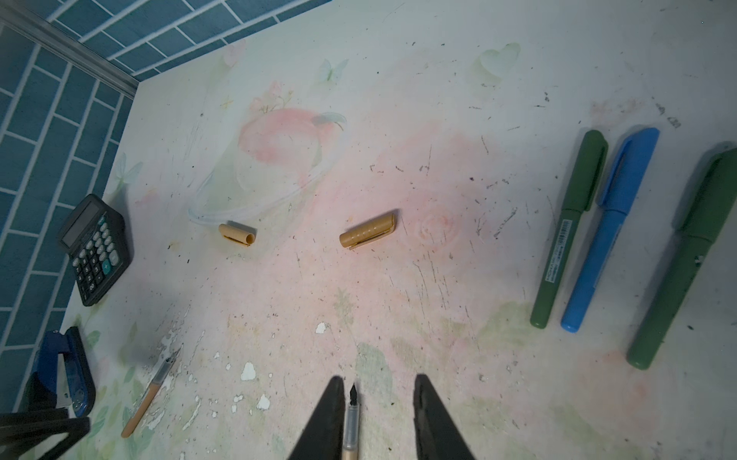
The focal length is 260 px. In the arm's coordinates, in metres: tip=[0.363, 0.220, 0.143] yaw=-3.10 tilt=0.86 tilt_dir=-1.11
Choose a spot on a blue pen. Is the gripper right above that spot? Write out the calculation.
Blue pen: at (638, 146)
Spot straight below the gripper: (441, 354)
Offset right in the image ≈ 0.144 m
Offset up in the image ≈ 0.128 m
Image right, in the arm's axes = (cos(yaw), sin(yaw)) = (cos(-3.10), sin(-3.10)) = (-0.999, -0.042)
Image up, in the arm's axes = (-sin(yaw), cos(yaw)) = (0.042, -0.999)
Move = offset right × image right + offset up × image up = 0.144 × (-0.999, -0.042) + 0.128 × (0.042, -0.999) = (-0.138, -0.134) m
New position = tip + move = (0.363, 0.220) + (-0.138, -0.134) = (0.225, 0.086) m
Length of the move = √((-0.138)² + (-0.134)²) = 0.192 m
Lined up (within 0.02 m)? 0.192 ≥ 0.02, so no
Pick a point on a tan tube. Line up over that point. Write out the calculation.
Tan tube: at (380, 225)
Spot straight below the gripper: (441, 354)
Offset right in the image ≈ -0.045 m
Offset up in the image ≈ 0.103 m
Image right, in the arm's axes = (cos(yaw), sin(yaw)) = (cos(-3.10), sin(-3.10)) = (-0.999, -0.042)
Image up, in the arm's axes = (-sin(yaw), cos(yaw)) = (0.042, -0.999)
Move = offset right × image right + offset up × image up = -0.045 × (-0.999, -0.042) + 0.103 × (0.042, -0.999) = (0.049, -0.101) m
New position = tip + move = (0.363, 0.220) + (0.049, -0.101) = (0.412, 0.119) m
Length of the move = √(0.049² + (-0.101)²) = 0.112 m
Lined up to begin with (within 0.02 m)? 0.112 ≥ 0.02, so no
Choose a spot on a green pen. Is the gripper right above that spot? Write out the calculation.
Green pen: at (592, 152)
Spot straight below the gripper: (441, 354)
Offset right in the image ≈ 0.119 m
Offset up in the image ≈ 0.129 m
Image right, in the arm's axes = (cos(yaw), sin(yaw)) = (cos(-3.10), sin(-3.10)) = (-0.999, -0.042)
Image up, in the arm's axes = (-sin(yaw), cos(yaw)) = (0.042, -0.999)
Move = offset right × image right + offset up × image up = 0.119 × (-0.999, -0.042) + 0.129 × (0.042, -0.999) = (-0.113, -0.134) m
New position = tip + move = (0.363, 0.220) + (-0.113, -0.134) = (0.250, 0.086) m
Length of the move = √((-0.113)² + (-0.134)²) = 0.175 m
Lined up (within 0.02 m)? 0.175 ≥ 0.02, so no
